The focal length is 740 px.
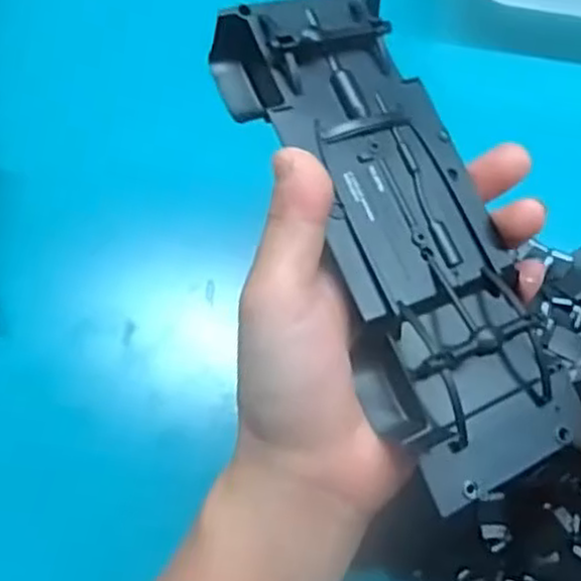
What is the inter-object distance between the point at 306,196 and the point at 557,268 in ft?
0.562

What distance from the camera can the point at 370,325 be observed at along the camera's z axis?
253mm

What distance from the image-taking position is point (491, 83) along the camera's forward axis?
435mm

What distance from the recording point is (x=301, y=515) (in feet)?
0.830

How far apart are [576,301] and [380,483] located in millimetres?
147

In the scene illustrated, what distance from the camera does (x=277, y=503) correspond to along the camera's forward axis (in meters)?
0.251

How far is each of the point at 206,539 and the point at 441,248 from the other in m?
0.127

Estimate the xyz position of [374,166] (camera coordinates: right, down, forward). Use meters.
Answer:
(0.032, -0.046, 0.272)

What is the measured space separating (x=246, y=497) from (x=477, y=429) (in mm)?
81

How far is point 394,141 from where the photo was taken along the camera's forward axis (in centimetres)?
27.8

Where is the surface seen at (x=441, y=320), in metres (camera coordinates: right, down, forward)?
(0.057, 0.010, 0.270)

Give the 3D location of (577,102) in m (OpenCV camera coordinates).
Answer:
(0.169, -0.110, 0.410)

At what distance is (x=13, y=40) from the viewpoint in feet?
1.683

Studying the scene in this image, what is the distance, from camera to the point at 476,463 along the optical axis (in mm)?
252

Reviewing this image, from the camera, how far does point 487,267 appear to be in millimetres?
271

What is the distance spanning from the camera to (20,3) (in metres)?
0.511
